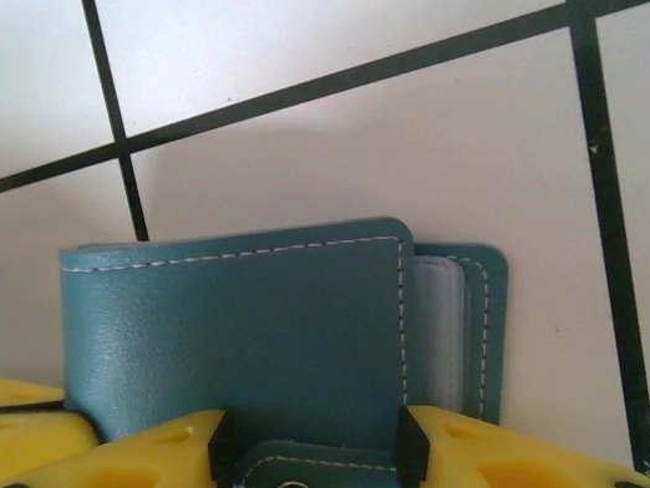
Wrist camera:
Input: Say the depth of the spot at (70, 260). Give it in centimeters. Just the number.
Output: 9.3
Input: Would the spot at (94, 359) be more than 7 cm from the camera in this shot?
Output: yes
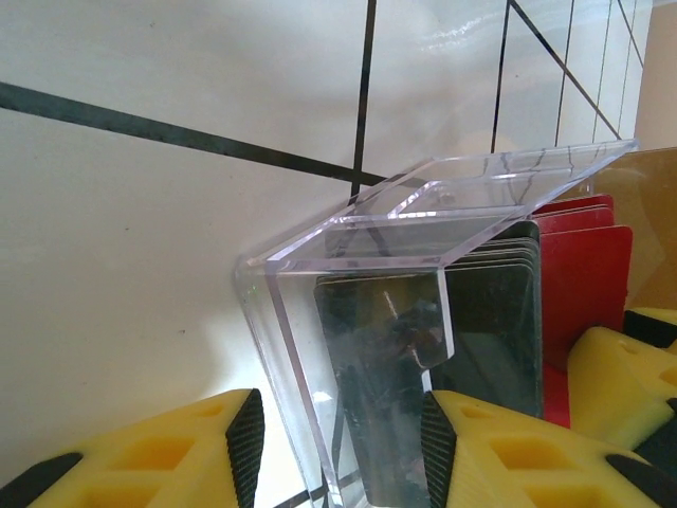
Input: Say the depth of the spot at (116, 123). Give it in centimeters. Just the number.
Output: 7.8
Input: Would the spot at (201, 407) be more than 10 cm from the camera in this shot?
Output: no
